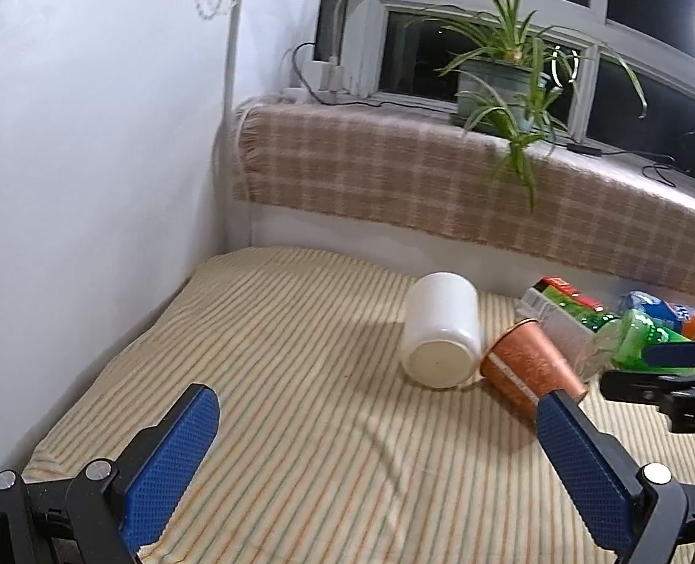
[INFO] lens-to-spot at x=660, y=447 distance: 10.2 inches.
[INFO] camera depth of the spot at x=575, y=480: 2.9 inches.
[INFO] camera range to the spot at x=267, y=112: 19.2 inches.
[INFO] the spot at x=235, y=87 or the spot at x=443, y=119 in front: The spot at x=235, y=87.
[INFO] nearest pick (the spot at x=375, y=136, the spot at x=524, y=510): The spot at x=524, y=510.
[INFO] distance from the spot at x=375, y=136 to the spot at x=235, y=87: 8.8 inches.
